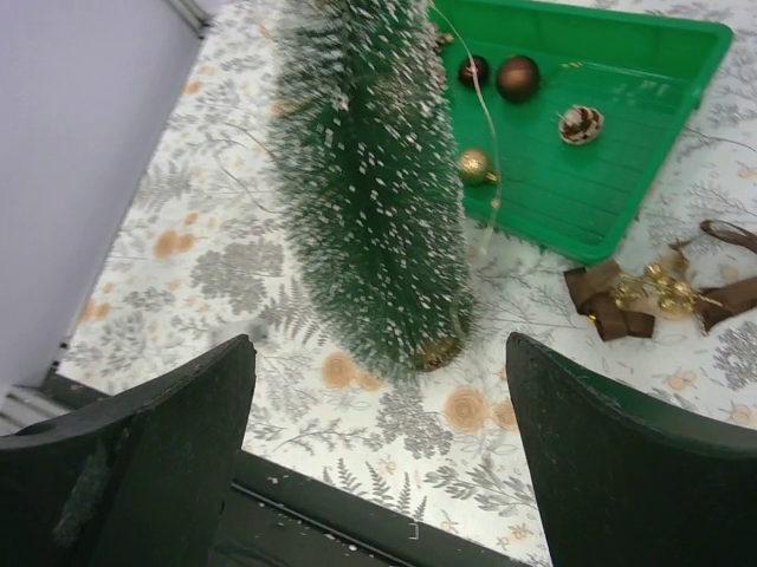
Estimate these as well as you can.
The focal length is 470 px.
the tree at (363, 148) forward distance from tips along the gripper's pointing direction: 8 centimetres
